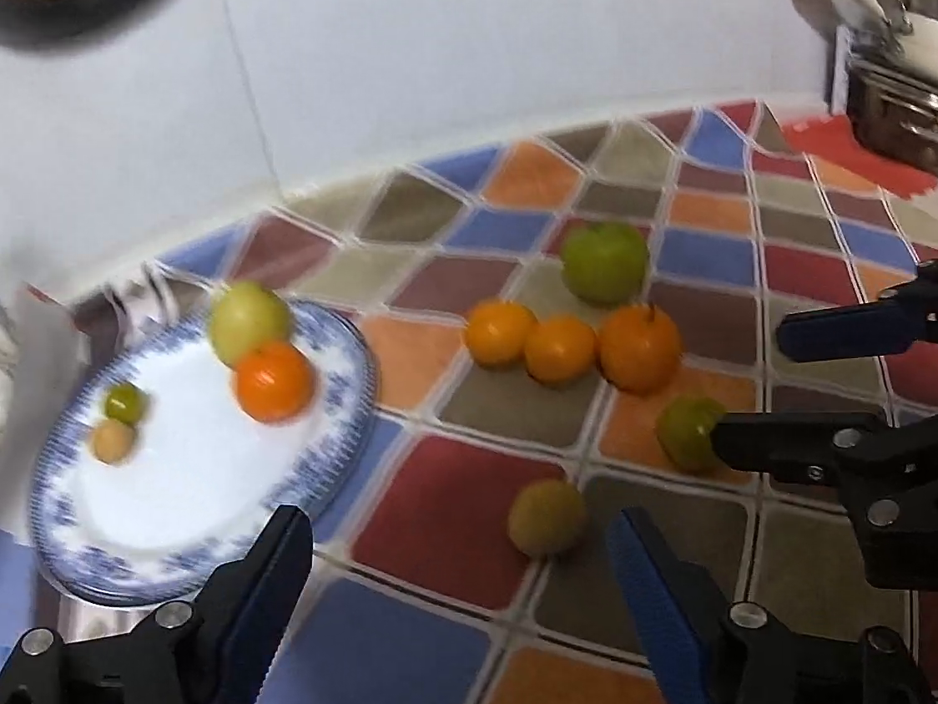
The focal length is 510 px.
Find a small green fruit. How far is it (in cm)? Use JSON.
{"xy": [605, 259], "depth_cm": 25.8}
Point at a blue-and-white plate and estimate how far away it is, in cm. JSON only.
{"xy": [137, 530], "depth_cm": 20.5}
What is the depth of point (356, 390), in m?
0.243
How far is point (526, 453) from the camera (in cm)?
21.5
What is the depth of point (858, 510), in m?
0.080
